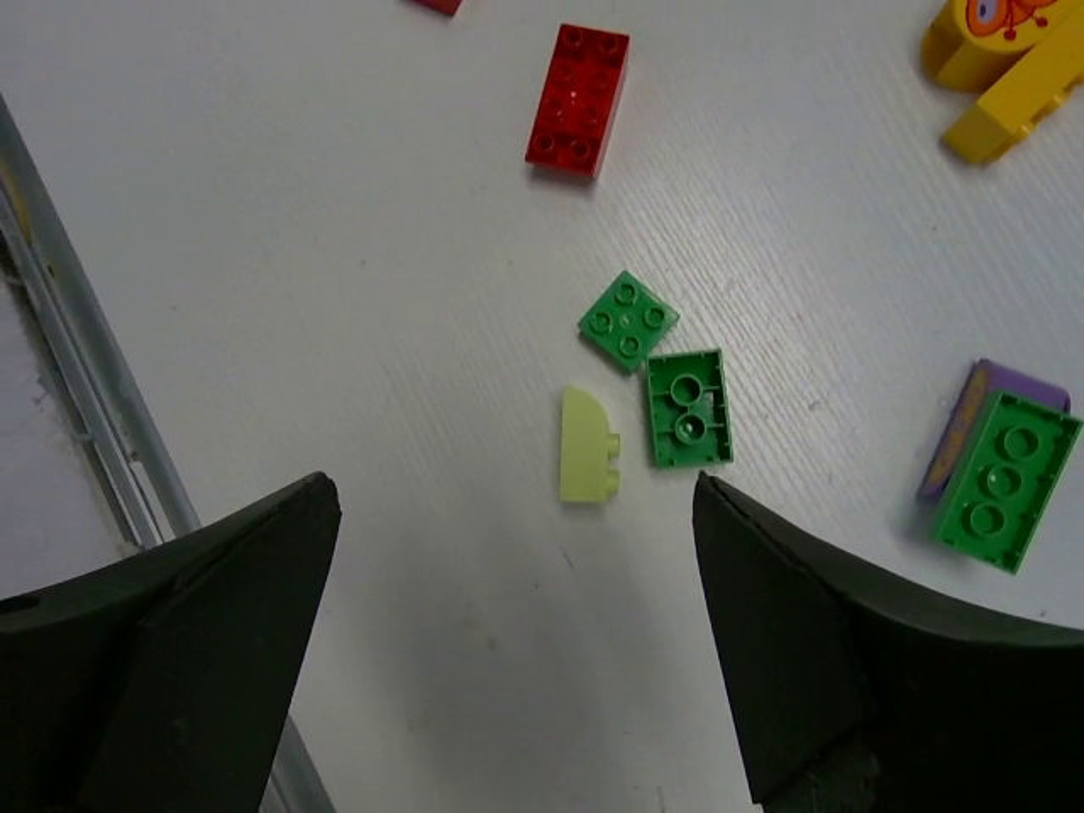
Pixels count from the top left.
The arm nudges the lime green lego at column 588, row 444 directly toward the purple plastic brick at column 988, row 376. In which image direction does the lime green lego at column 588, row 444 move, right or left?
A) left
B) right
B)
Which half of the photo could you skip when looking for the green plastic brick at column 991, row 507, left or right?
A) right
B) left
B)
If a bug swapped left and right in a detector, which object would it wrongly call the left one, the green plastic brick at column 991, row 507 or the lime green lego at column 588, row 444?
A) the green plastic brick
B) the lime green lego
A)
